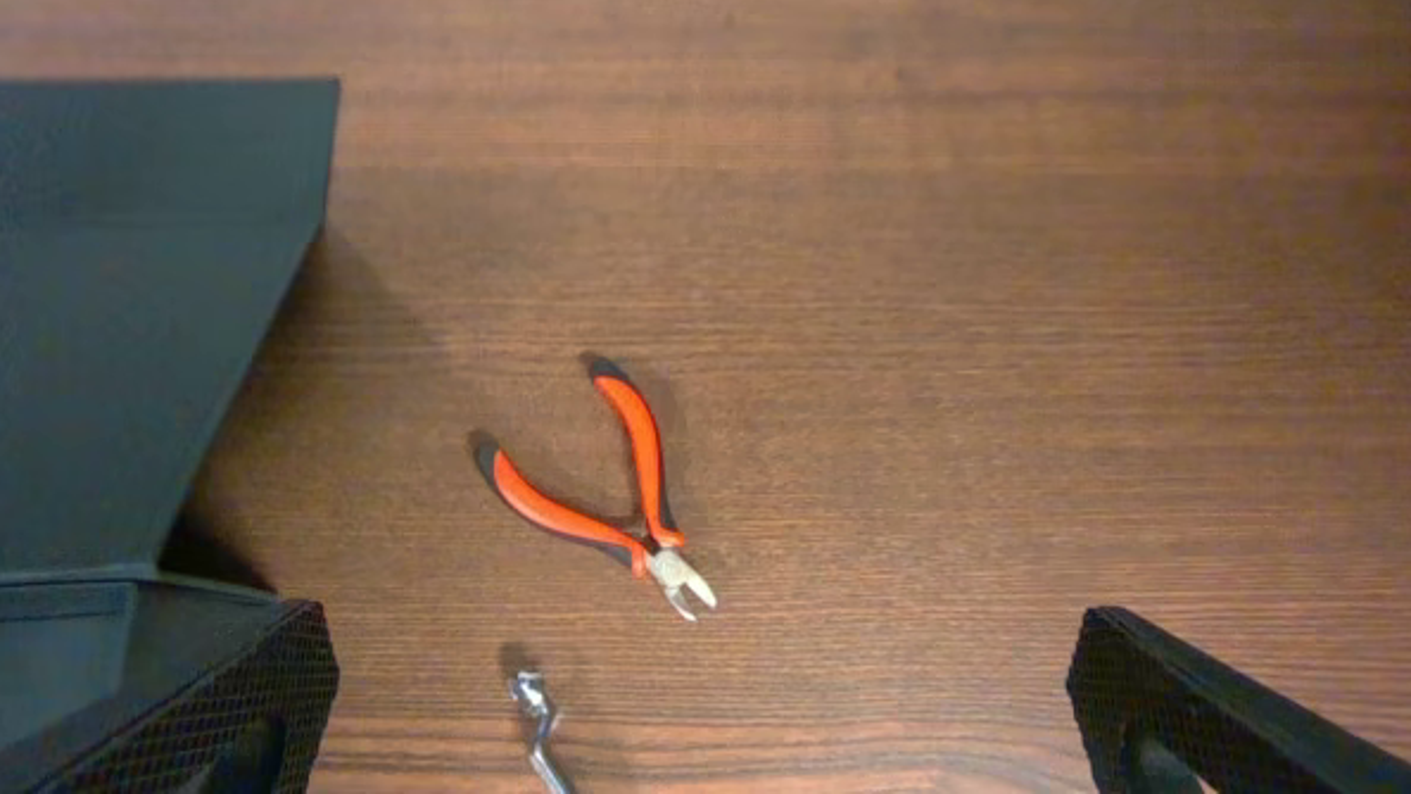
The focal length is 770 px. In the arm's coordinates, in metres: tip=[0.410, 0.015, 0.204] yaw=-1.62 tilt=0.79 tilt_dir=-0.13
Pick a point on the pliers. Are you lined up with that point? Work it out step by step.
Pliers: pixel (647, 555)
Spot straight below the gripper: (660, 652)
Gap right in the picture ≈ -0.007 m
Gap up in the picture ≈ 0.036 m
Picture right, in the arm's axes = (cos(yaw), sin(yaw)) = (cos(-1.62), sin(-1.62)) = (-0.049, -0.999)
Picture up, in the arm's axes = (-sin(yaw), cos(yaw)) = (0.999, -0.049)
Move = gap right × picture right + gap up × picture up = -0.007 × (-0.049, -0.999) + 0.036 × (0.999, -0.049) = (0.036, 0.005) m
New position = tip + move = (0.410, 0.015) + (0.036, 0.005) = (0.446, 0.020) m
Distance to move = √(0.036² + 0.005²) = 0.036 m
Lined up (within 0.02 m)? 0.036 ≥ 0.02, so no
